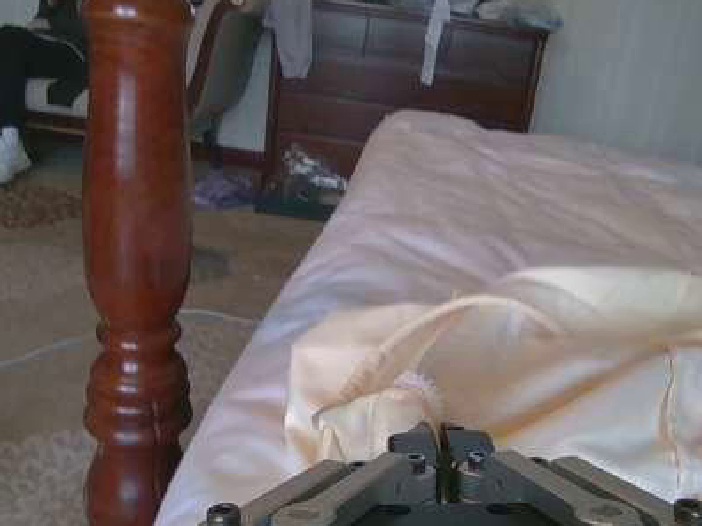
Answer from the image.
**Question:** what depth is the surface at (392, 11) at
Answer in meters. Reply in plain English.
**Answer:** The distance from the camera to the surface at (392, 11) is 2.97 m.

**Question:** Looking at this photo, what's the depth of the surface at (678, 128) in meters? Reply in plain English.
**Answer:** The surface at (678, 128) lies at roughly 3.47 m from the camera.

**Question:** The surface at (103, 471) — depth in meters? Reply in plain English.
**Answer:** The surface at (103, 471) sits 0.71 m from the camera.

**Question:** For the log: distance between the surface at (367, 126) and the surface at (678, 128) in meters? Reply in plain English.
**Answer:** The straight-line distance between the surface at (367, 126) and the surface at (678, 128) is 1.62 m.

